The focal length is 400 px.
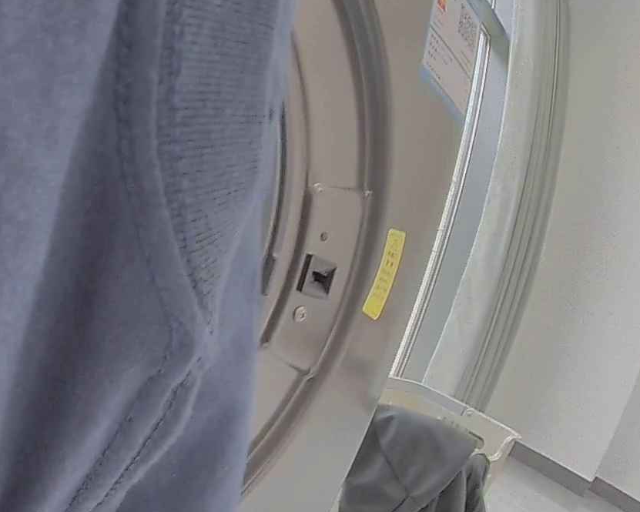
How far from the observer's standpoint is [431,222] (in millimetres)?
283

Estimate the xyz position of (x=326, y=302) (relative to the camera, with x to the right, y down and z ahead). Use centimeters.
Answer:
(0.4, 2.5, 23.0)

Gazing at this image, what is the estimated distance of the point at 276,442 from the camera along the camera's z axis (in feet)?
0.71

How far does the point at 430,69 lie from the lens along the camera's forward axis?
0.26 meters

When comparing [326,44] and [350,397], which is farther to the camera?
[350,397]

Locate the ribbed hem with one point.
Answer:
(224, 81)

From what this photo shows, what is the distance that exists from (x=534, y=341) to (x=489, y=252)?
0.69m

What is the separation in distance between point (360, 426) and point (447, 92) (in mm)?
233

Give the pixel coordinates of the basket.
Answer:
(439,399)

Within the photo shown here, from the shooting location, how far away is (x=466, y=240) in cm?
184.6

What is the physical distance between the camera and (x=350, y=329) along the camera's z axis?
0.787ft

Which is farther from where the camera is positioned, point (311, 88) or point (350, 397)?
point (350, 397)

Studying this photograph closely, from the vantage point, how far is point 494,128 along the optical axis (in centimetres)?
192.9

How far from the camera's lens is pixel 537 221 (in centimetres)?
208.7

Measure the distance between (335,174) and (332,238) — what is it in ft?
0.11

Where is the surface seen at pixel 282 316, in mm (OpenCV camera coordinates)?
(-19, 31, 211)

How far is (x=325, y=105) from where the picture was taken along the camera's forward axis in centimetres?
21.2

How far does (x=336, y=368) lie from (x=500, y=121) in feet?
6.55
